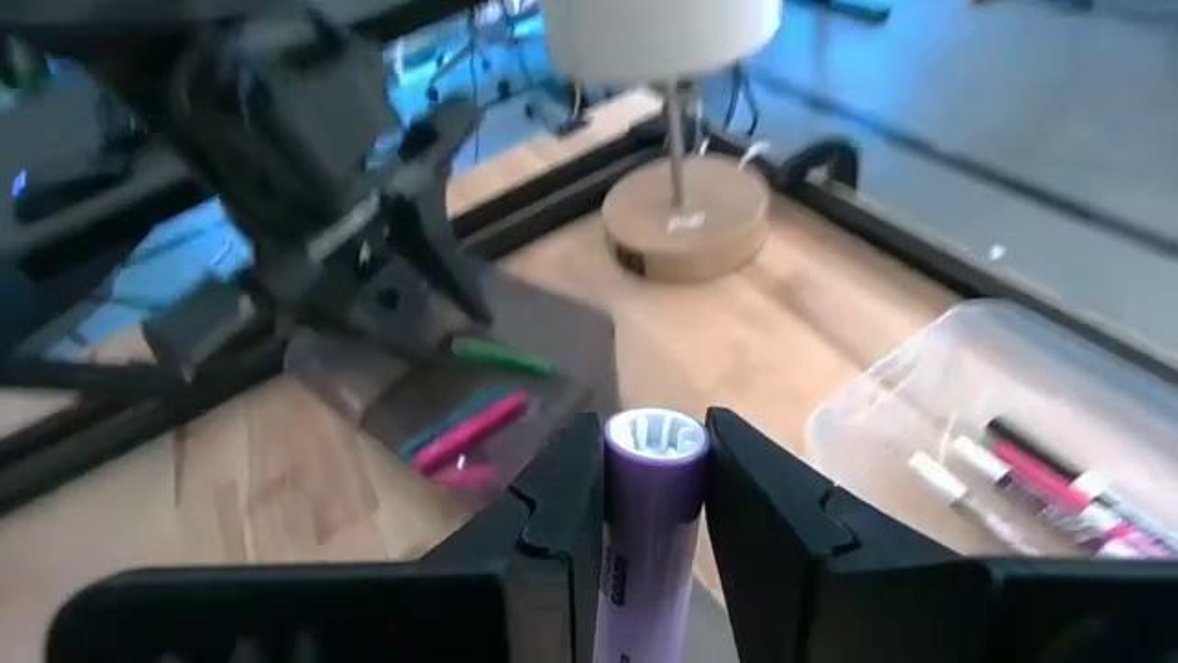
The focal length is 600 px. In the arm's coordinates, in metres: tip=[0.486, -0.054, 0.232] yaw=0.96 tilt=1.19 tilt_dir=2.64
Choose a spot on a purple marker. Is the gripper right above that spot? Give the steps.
Purple marker: pixel (652, 483)
Where the gripper would land: (659, 434)
Offset right in the image ≈ 0.000 m
Offset up in the image ≈ -0.017 m
Image right, in the arm's axes = (cos(yaw), sin(yaw)) = (cos(0.96), sin(0.96)) = (0.574, 0.819)
Image up, in the arm's axes = (-sin(yaw), cos(yaw)) = (-0.819, 0.574)
Move = offset right * image right + offset up * image up = 0.000 * (0.574, 0.819) + (-0.017) * (-0.819, 0.574) = (0.014, -0.010) m
New position = tip + move = (0.486, -0.054) + (0.014, -0.010) = (0.500, -0.064) m
Length of the move = sqrt(0.014^2 + (-0.010)^2) = 0.017 m
Lined up (within 0.02 m)? 0.017 < 0.02, so yes
